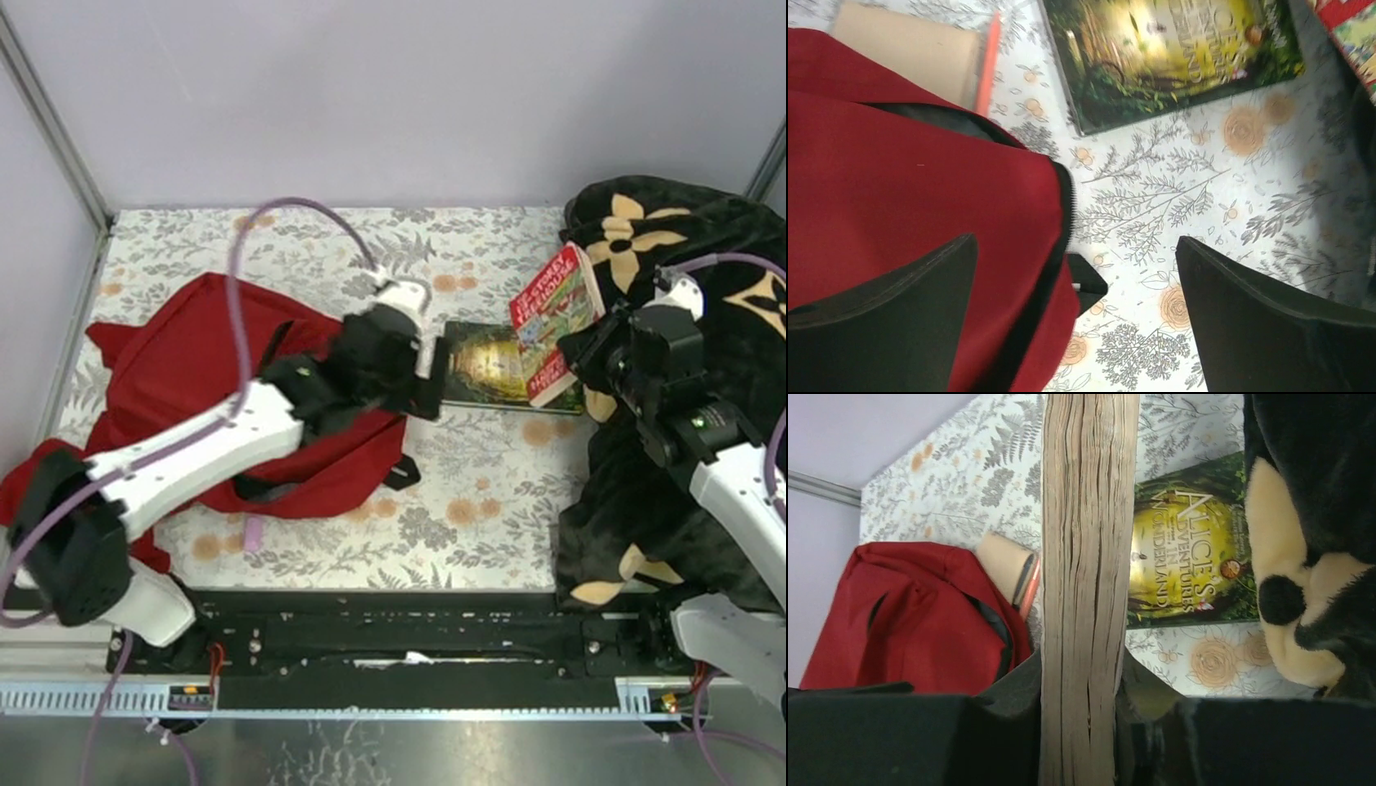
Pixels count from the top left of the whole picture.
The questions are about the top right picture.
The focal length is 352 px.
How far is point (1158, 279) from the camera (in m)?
0.317
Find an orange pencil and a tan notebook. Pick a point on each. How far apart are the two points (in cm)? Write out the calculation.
Orange pencil: pixel (987, 61), depth ~ 28.7 cm
Tan notebook: pixel (911, 49), depth ~ 27.0 cm
Offset across the image ~ 5.4 cm
Depth offset = 28.7 - 27.0 = 1.7 cm
Total distance = sqrt(offset across the image**2 + depth offset**2) = sqrt(5.4**2 + 1.7**2) = 5.7 cm
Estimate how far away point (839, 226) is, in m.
0.205
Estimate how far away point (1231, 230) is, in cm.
32.6
